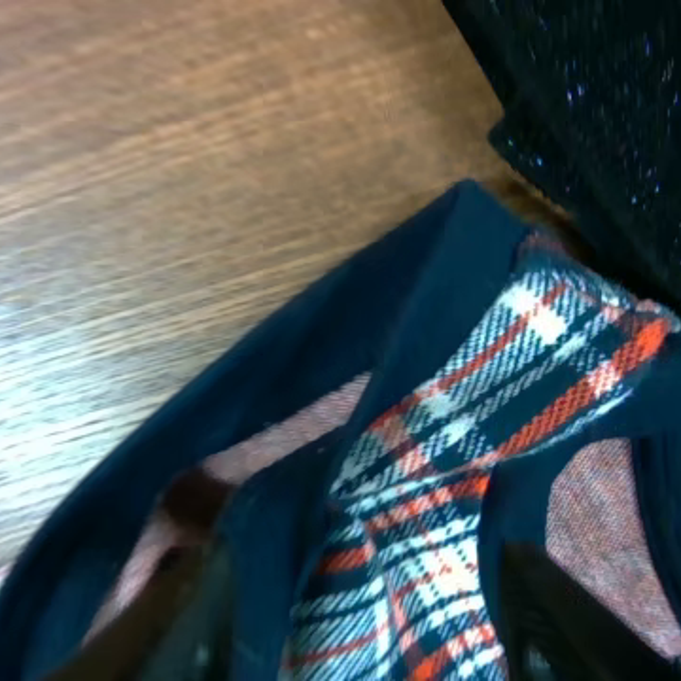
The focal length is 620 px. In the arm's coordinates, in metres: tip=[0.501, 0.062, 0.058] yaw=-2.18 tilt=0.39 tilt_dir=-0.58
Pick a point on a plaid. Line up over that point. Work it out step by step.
Plaid: at (390, 617)
Spot straight below the gripper: (381, 460)
Error right in the image ≈ 0.002 m
Error up in the image ≈ -0.039 m
Image right, in the arm's axes = (cos(yaw), sin(yaw)) = (cos(-2.18), sin(-2.18)) = (-0.572, -0.820)
Image up, in the arm's axes = (-sin(yaw), cos(yaw)) = (0.820, -0.572)
Move = error right × image right + error up × image up = 0.002 × (-0.572, -0.820) + (-0.039) × (0.820, -0.572) = (-0.033, 0.021) m
Goal = tip + move = (0.501, 0.062) + (-0.033, 0.021) = (0.468, 0.083) m
Length of the move = √((-0.033)² + 0.021²) = 0.039 m
Lined up before the move (within 0.02 m)? 0.039 ≥ 0.02, so no
